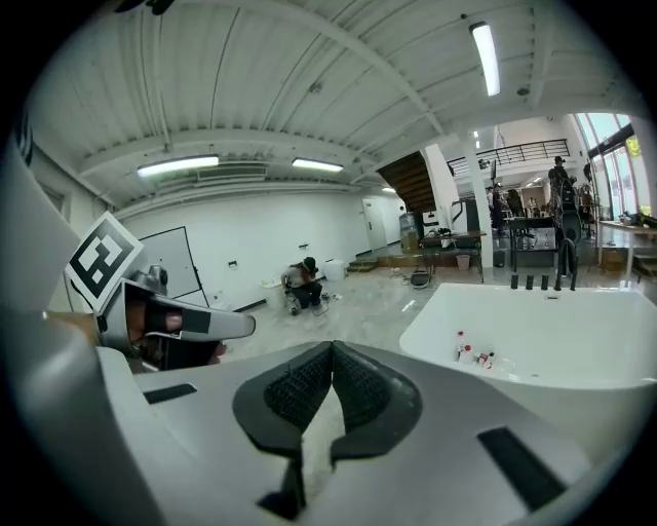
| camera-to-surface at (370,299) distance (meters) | 2.50 |
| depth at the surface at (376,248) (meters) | 5.94 |
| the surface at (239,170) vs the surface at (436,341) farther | surface at (239,170) |
